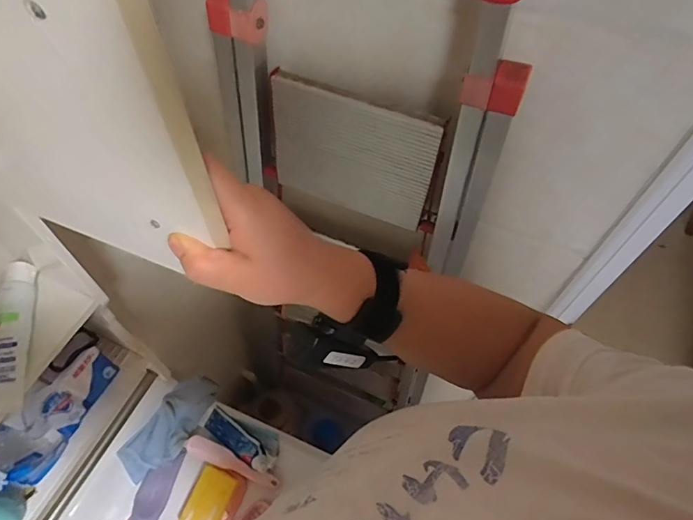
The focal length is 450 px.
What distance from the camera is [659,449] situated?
223 mm

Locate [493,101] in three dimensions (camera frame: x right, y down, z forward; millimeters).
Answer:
(144, -155, 447)

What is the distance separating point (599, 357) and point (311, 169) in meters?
0.44

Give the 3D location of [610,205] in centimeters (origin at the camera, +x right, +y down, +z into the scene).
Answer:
(34.0, -6.9, 58.9)

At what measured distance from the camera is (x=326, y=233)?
0.79m

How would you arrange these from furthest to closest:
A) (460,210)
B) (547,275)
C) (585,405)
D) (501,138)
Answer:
(547,275) > (460,210) > (501,138) > (585,405)

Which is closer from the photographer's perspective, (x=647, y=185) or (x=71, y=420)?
(x=647, y=185)

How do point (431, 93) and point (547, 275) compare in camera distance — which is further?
point (547, 275)

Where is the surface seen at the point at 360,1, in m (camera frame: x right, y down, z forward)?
(0.014, -0.276, 0.487)

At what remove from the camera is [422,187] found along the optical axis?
59.3 cm

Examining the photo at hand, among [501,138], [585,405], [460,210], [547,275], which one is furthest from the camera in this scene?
[547,275]

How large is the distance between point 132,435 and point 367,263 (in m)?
0.79

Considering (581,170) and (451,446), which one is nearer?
(451,446)

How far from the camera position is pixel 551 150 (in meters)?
0.55

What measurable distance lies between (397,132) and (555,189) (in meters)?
0.22

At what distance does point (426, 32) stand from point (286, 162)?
26.2 cm

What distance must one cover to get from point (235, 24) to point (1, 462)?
1.978 ft

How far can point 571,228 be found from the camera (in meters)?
0.63

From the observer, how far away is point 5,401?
0.47m

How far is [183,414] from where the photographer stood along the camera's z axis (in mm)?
924

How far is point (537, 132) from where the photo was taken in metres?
0.53

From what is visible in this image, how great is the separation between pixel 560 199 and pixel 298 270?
0.44 meters

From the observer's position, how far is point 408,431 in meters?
0.30
